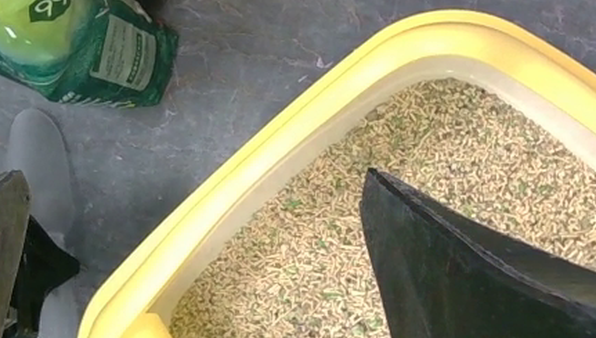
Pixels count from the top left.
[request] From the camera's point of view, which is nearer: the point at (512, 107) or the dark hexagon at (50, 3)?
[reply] dark hexagon at (50, 3)
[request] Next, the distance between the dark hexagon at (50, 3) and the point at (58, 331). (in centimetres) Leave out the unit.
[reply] 30.2
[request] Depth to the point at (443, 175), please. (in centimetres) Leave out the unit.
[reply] 41.7
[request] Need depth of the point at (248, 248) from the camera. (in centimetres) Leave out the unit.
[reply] 44.2
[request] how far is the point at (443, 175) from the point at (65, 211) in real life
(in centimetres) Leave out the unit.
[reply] 30.4
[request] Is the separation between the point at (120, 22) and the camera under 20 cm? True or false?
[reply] False.
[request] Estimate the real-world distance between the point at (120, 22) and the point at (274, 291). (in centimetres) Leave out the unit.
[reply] 22.2
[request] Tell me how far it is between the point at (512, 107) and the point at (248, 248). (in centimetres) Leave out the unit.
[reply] 20.4
